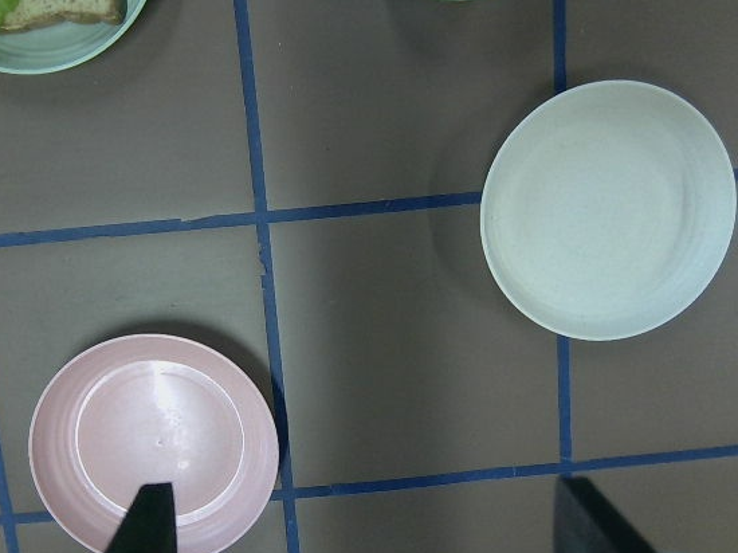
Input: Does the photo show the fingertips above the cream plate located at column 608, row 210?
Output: no
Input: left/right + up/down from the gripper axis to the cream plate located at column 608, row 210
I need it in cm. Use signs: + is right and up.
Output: [+22.7, +7.0]
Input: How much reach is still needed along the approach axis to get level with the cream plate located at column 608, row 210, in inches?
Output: 13.7
